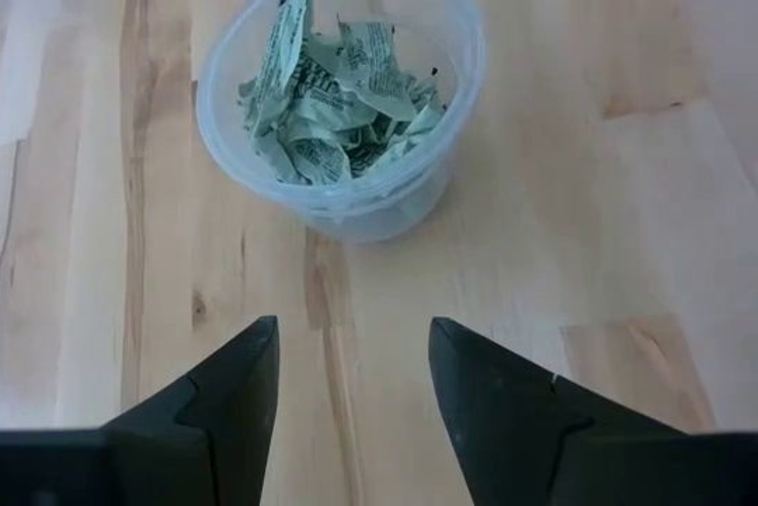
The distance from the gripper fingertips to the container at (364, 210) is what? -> 6.7 cm
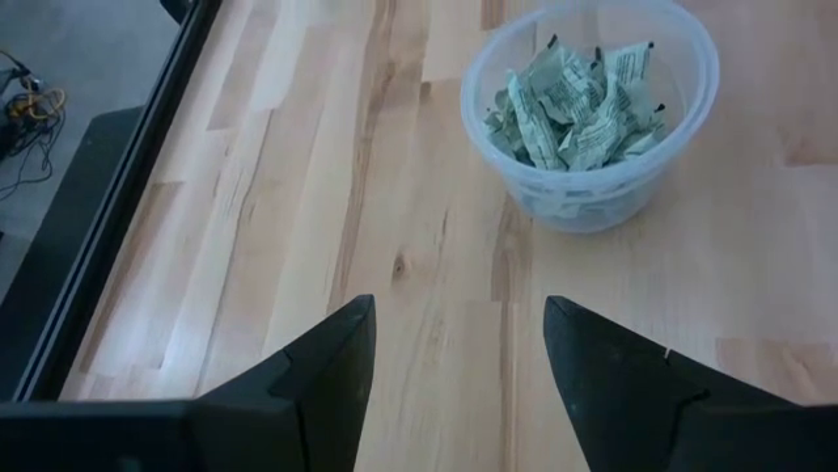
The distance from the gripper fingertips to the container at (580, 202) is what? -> 10.6 cm
